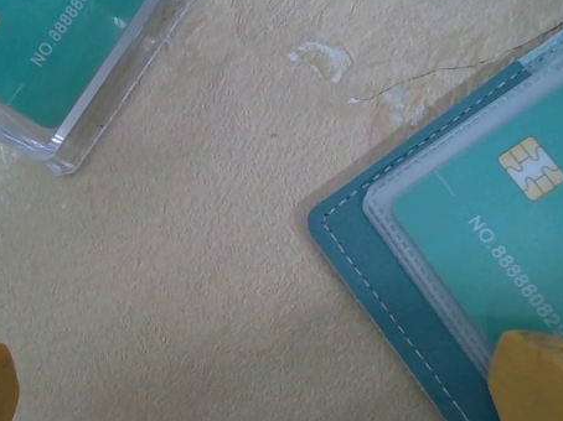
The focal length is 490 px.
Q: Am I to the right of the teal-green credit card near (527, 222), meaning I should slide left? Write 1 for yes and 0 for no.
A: 0
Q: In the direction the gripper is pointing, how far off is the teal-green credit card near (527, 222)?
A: 13 millimetres
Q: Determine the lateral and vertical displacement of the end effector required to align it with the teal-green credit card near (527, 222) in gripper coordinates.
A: 55 millimetres to the right / 23 millimetres up
